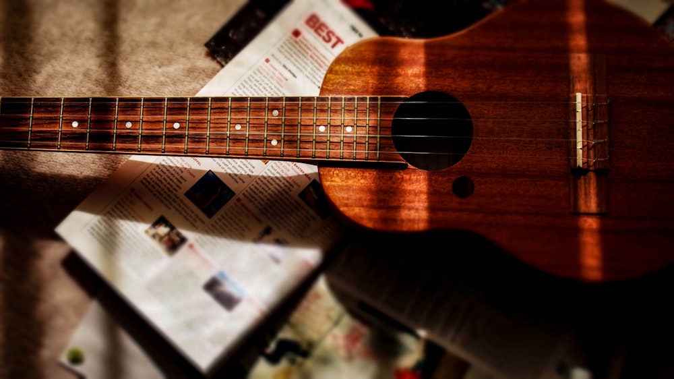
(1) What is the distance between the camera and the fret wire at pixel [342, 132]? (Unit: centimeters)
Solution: 37.7 cm.
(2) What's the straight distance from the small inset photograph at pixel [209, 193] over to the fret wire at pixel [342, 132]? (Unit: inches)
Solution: 5.3 in.
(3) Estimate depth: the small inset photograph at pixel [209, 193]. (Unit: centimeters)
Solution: 44.4 cm.
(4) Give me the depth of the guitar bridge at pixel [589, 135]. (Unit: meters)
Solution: 0.369 m.
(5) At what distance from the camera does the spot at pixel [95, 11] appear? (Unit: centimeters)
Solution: 48.8 cm.
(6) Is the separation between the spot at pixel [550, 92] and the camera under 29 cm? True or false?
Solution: False.
